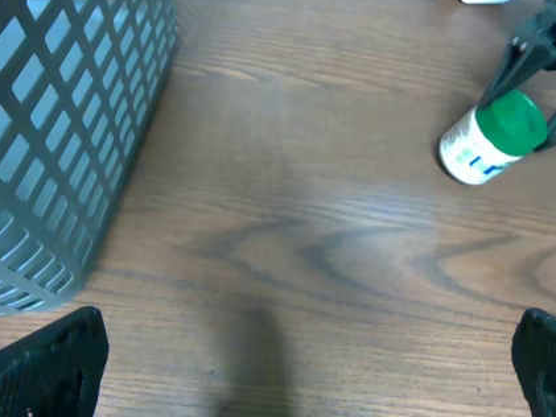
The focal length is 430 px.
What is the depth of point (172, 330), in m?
0.361
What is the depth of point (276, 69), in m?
0.523
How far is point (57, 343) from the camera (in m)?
0.083
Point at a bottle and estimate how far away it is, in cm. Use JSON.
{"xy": [498, 132], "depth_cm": 38.2}
